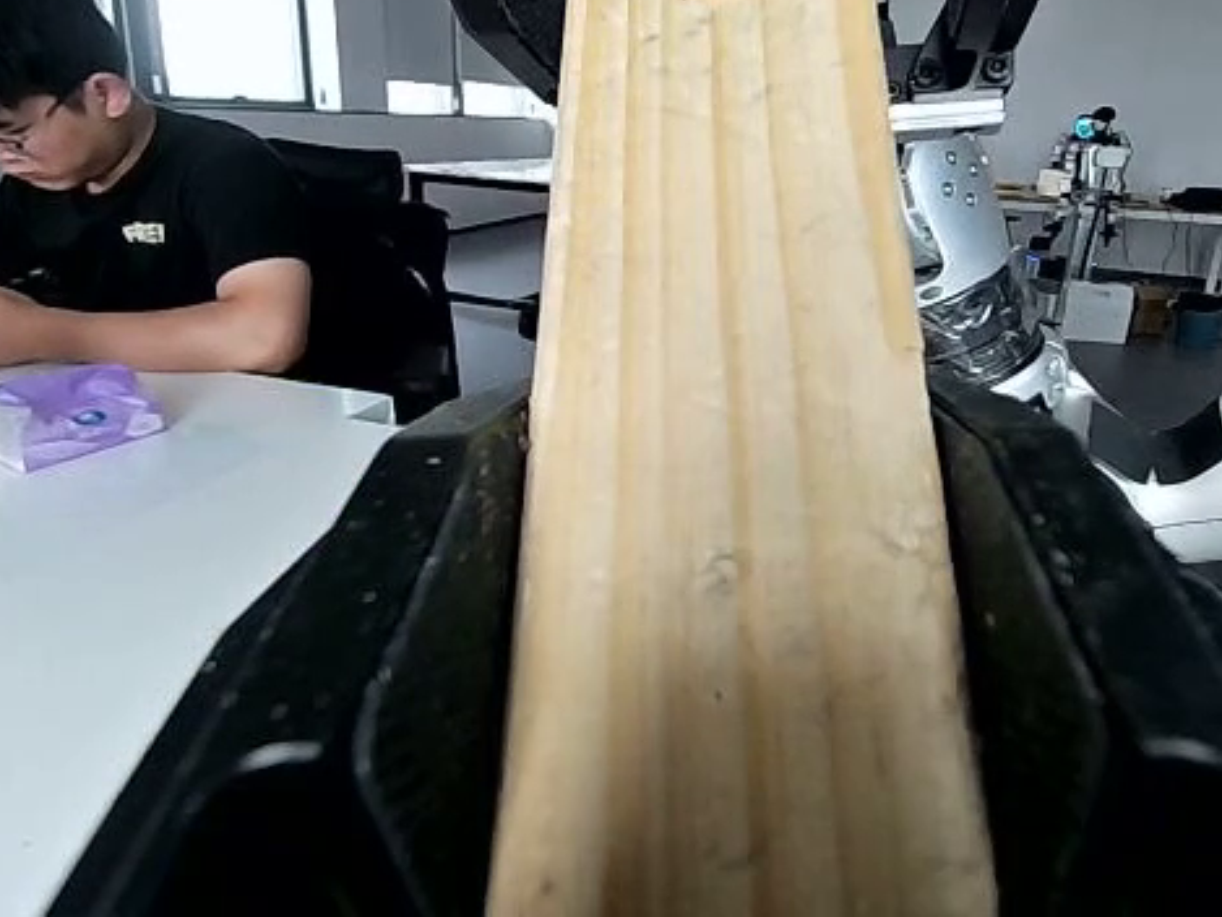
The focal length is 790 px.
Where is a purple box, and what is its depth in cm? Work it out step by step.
Position in the image: (63, 418)
Endpoints: (50, 370), (77, 457)
Size in the image = sqrt((77 - 50)**2 + (457 - 370)**2) = 91 px
Physical size ~ 8.6 cm
Depth = focal length * physical size / size in the image = 790 * 8.6 / 91 = 74.7 cm
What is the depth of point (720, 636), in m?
0.065
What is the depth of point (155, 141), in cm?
101.6
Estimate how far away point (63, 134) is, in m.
0.910
